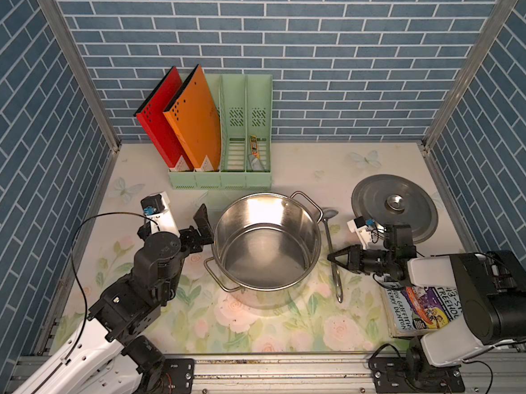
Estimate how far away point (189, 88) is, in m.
0.929
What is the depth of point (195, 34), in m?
0.945
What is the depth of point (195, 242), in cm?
63.9
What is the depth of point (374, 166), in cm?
117.3
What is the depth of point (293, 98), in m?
1.116
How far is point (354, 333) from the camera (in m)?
0.816
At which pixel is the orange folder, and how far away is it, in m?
(193, 115), 0.909 m
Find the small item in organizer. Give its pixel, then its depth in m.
(256, 163), 1.147 m
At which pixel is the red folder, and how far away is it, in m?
(151, 112), 0.906 m
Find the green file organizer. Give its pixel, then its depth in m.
(246, 104), 1.125 m
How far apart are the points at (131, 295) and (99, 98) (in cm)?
79.7
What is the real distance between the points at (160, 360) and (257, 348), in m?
0.237
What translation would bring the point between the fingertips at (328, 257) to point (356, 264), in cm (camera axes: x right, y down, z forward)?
4.9, -0.7, -9.6
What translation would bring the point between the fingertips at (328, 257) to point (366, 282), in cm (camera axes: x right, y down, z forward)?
10.1, 6.6, -0.8
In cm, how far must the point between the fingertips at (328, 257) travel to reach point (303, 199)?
18.5
